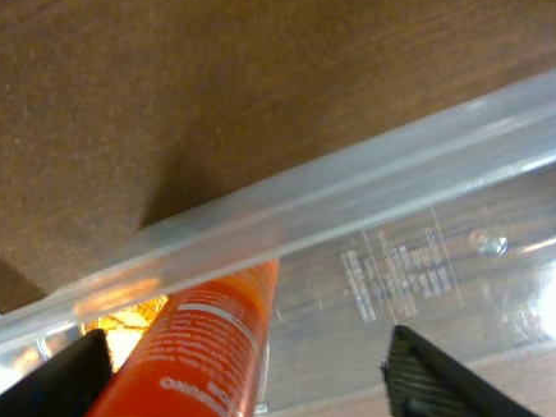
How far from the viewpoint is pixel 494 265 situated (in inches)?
7.06

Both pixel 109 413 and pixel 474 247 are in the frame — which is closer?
pixel 109 413

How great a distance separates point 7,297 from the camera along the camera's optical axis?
19.6 centimetres

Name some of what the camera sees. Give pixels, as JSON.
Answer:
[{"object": "orange tube", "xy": [194, 348]}]

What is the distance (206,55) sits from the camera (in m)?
0.161

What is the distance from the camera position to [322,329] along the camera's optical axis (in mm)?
192

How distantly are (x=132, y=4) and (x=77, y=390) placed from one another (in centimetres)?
14.2

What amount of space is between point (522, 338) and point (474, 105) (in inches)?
4.12

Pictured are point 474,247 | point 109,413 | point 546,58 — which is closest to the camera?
point 109,413

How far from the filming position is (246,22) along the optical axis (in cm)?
15.7

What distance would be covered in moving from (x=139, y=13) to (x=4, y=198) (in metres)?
0.104

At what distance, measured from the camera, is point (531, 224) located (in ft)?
0.570

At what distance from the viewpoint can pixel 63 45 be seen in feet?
0.533

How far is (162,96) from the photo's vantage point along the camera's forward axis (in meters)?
0.166

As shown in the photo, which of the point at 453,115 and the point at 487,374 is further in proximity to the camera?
the point at 487,374

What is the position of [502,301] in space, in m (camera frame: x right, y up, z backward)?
(0.096, -0.040, -0.184)

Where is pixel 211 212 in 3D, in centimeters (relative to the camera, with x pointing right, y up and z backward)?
(-2.9, -0.2, -17.6)

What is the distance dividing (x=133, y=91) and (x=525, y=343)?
0.659ft
